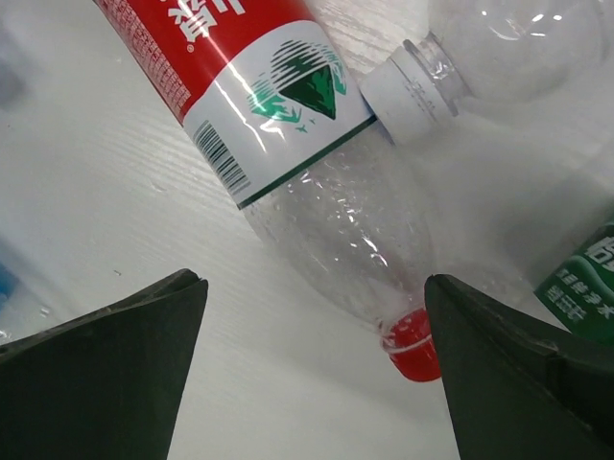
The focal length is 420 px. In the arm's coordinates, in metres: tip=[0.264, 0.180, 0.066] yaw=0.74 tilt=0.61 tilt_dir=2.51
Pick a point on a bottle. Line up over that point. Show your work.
Bottle: pixel (240, 61)
Where the gripper would land: (330, 234)
Offset right in the image ≈ -0.022 m
Offset up in the image ≈ 0.073 m
Image right, in the arm's axes = (cos(yaw), sin(yaw)) = (cos(0.74), sin(0.74)) = (0.738, 0.674)
Image up, in the arm's axes = (-sin(yaw), cos(yaw)) = (-0.674, 0.738)
Move = offset right * image right + offset up * image up = -0.022 * (0.738, 0.674) + 0.073 * (-0.674, 0.738) = (-0.065, 0.039) m
Goal = tip + move = (0.264, 0.180) + (-0.065, 0.039) = (0.199, 0.219) m
Distance to move = sqrt((-0.065)^2 + 0.039^2) = 0.076 m
Lined up before the move (within 0.02 m)? 0.076 >= 0.02, so no
